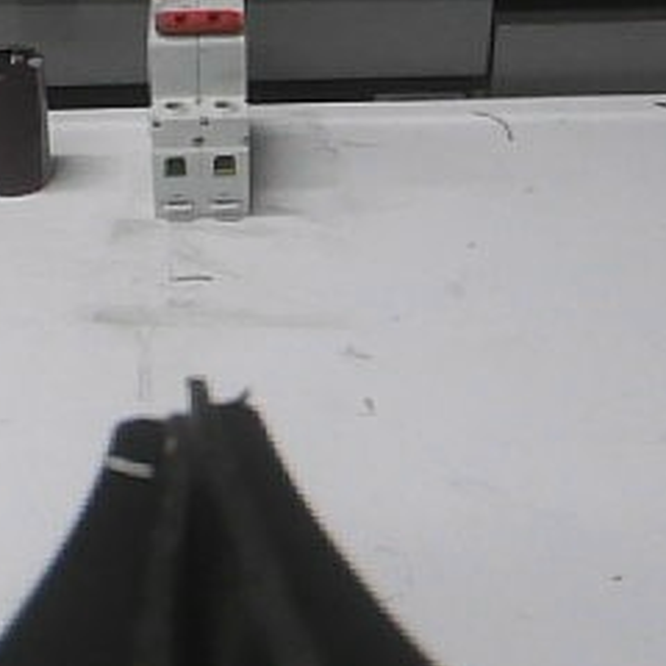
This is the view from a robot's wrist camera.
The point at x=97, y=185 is 0.0 centimetres above the table.
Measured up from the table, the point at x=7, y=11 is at 4.3 centimetres.
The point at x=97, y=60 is 1.8 centimetres above the table.
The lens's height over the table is 26.1 centimetres.
